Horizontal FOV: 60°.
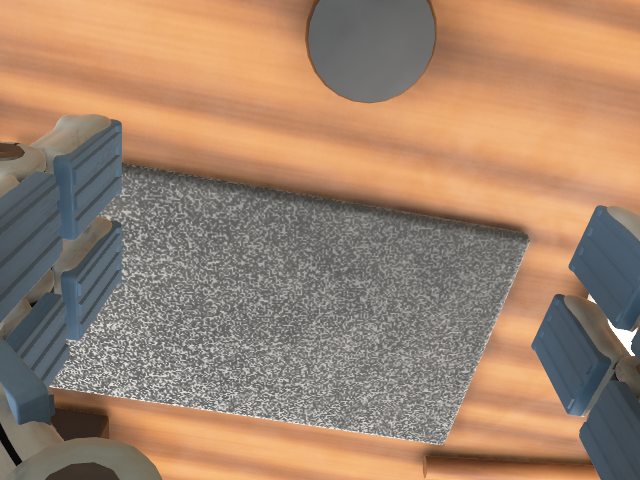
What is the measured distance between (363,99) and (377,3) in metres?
0.049

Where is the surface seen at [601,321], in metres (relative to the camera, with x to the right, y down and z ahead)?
(0.074, 0.021, 0.145)

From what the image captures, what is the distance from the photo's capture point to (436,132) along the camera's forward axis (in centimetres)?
36.2

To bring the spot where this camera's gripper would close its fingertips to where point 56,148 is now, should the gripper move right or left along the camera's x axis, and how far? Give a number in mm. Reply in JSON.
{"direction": "left", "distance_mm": 60}

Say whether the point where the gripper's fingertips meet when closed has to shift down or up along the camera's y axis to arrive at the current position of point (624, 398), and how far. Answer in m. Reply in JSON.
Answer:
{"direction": "down", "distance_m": 0.034}

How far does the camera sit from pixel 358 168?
0.376 metres

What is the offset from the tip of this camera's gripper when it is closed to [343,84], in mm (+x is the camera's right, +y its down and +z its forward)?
(5, -85, 150)

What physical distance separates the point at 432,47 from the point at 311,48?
0.063m

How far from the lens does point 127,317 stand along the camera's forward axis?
431 mm

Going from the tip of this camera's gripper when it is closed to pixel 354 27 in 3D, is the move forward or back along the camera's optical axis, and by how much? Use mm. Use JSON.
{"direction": "forward", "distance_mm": 136}

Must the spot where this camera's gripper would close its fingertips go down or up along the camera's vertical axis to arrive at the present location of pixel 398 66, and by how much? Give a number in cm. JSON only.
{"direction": "up", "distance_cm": 9.4}

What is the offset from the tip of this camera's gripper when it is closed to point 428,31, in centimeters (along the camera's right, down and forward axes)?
(4.9, -10.9, 13.6)

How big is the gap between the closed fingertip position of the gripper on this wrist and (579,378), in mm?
67

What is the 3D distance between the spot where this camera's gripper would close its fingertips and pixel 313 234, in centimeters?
24.1

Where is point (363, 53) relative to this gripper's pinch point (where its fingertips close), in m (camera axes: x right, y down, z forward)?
(0.016, -0.100, 0.142)

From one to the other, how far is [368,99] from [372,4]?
48mm

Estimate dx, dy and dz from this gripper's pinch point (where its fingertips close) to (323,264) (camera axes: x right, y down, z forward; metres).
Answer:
(-0.005, 0.017, 0.252)

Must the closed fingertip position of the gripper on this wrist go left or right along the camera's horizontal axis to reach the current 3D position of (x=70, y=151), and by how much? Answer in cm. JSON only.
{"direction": "left", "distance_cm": 5.8}

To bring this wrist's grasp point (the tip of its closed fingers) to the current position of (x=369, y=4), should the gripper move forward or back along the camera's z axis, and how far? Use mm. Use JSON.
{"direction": "forward", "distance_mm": 130}

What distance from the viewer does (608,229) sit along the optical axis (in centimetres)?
13.3
